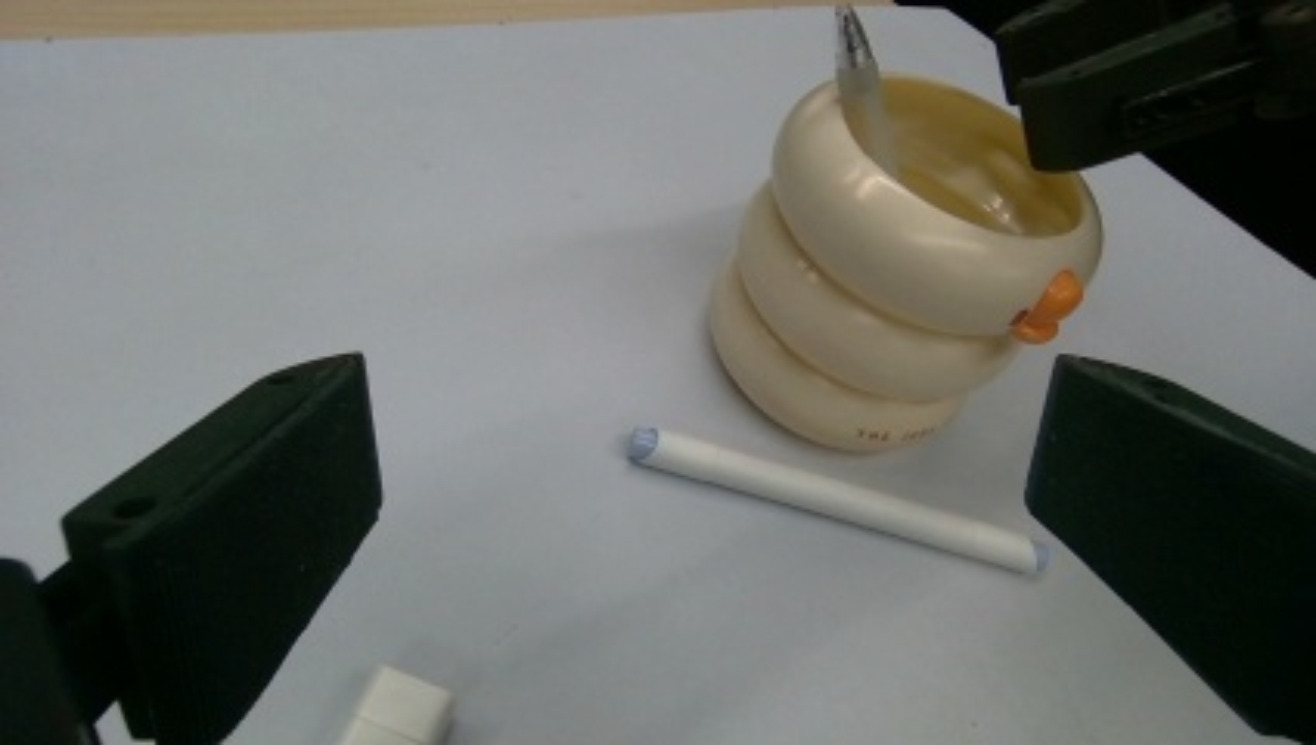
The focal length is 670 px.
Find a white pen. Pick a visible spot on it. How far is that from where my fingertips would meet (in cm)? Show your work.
Where the fingertips would meet: at (719, 411), depth ~ 11.2 cm
White pen: at (665, 451), depth ~ 21.5 cm
Forward = object depth - fingertip depth = 21.5 - 11.2 = 10.3 cm
Right of the fingertips ~ -0.7 cm
Down from the fingertips ~ 1.9 cm
Straight-line distance = sqrt(forward**2 + right**2 + down**2) = sqrt(10.3**2 + (-0.7)**2 + 1.9**2) = 10.5 cm
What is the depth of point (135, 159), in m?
0.248
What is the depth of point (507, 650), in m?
0.176
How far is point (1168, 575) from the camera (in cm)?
7.5
